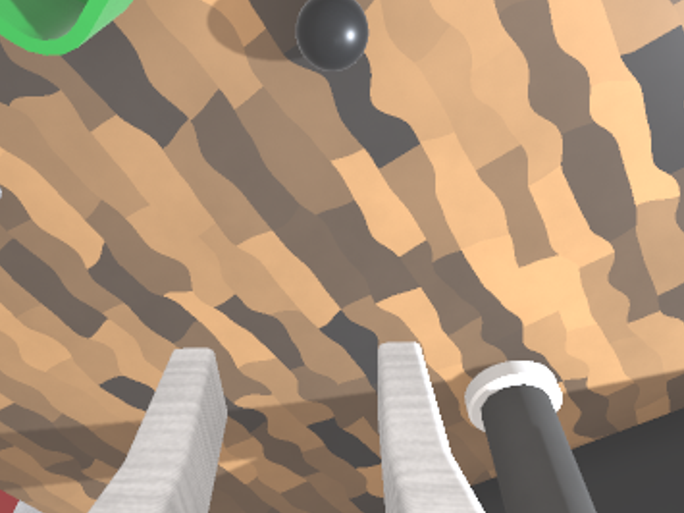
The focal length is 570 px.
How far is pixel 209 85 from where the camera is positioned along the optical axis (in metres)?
0.380

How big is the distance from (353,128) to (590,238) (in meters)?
0.211

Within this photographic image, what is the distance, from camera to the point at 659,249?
459 mm

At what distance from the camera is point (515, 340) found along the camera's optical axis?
1.681 feet

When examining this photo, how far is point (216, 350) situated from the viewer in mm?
512

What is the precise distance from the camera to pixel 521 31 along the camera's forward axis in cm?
36.5

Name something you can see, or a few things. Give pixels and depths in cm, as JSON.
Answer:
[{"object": "ball", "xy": [332, 31], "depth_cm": 32.2}]

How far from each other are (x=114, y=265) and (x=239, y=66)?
0.633 ft

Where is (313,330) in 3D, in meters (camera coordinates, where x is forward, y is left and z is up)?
(0.501, 0.025, -0.066)

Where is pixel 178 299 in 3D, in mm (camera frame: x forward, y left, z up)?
(479, 138, -37)

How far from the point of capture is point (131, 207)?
0.429m

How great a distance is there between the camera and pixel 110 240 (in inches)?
17.51

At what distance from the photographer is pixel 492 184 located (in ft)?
1.390

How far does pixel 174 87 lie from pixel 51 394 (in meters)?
0.336
